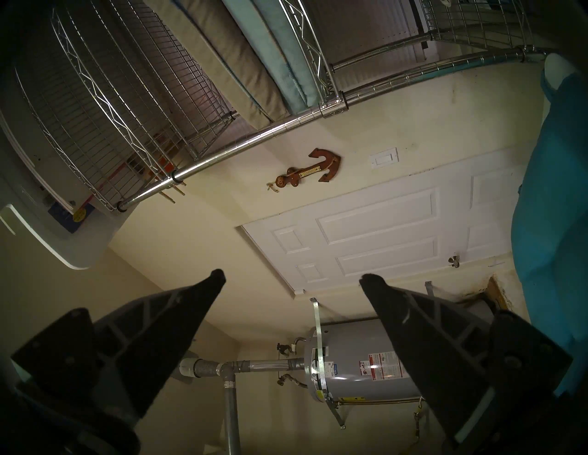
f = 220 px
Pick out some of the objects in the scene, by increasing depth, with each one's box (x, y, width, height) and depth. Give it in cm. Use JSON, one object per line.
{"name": "teal fabric item", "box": [247, 0, 73, 107], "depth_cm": 30.1}
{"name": "teal fabric item", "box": [223, 0, 84, 114], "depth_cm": 30.4}
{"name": "beige cushion", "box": [144, 0, 145, 129], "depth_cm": 35.5}
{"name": "white light switch", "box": [370, 147, 28, 22], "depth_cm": 91.1}
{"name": "wooden anchor decoration", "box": [275, 148, 66, 40], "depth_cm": 93.6}
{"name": "white panel door", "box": [244, 145, 287, 146], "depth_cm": 118.6}
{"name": "gray water heater", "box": [304, 319, 116, 83], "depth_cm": 147.9}

